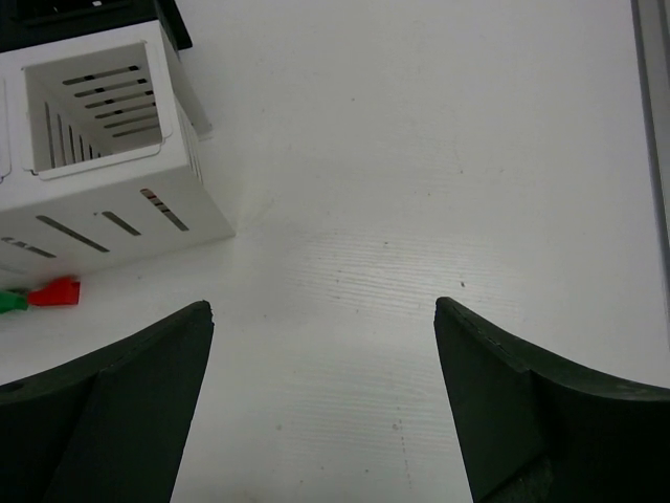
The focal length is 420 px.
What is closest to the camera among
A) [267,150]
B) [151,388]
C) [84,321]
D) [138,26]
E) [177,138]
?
[151,388]

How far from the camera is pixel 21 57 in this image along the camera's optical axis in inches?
9.86

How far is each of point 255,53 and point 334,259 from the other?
0.23m

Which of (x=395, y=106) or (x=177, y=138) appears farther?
(x=395, y=106)

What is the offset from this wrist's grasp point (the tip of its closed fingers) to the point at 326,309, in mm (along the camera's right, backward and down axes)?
(-4, -193, 26)

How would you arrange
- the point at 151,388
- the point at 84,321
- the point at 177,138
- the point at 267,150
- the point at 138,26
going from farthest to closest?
the point at 267,150
the point at 84,321
the point at 138,26
the point at 177,138
the point at 151,388

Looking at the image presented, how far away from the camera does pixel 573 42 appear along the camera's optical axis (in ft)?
1.39

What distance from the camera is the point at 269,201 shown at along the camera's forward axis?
36.8cm

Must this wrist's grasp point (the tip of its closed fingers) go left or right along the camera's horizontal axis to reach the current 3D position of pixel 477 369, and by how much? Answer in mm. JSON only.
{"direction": "right", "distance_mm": 40}

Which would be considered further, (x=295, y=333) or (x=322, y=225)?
(x=322, y=225)

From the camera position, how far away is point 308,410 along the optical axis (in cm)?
32.0

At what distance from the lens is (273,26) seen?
421 millimetres

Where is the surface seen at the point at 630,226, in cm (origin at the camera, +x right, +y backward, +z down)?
(26.4, -36.7, -2.5)

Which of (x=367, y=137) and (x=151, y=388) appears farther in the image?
(x=367, y=137)

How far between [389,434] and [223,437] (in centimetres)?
12.7

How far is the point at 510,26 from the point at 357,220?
272mm

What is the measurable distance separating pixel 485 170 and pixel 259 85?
0.23 m

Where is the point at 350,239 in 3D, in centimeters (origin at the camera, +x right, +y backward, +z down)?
(1.1, -35.9, -1.3)

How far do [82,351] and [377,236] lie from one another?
25.9 centimetres

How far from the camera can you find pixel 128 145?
345 mm

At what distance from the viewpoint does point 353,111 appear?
15.53 inches

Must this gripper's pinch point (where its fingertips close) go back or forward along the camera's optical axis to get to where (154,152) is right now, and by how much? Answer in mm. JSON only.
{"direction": "forward", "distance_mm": 84}

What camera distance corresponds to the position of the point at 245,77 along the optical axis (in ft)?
1.32

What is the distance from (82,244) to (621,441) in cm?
32.3

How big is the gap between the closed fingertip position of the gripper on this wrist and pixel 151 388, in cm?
6.5

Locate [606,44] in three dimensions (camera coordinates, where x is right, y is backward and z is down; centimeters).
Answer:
(27.9, -42.3, -21.7)

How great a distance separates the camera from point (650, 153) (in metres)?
0.39
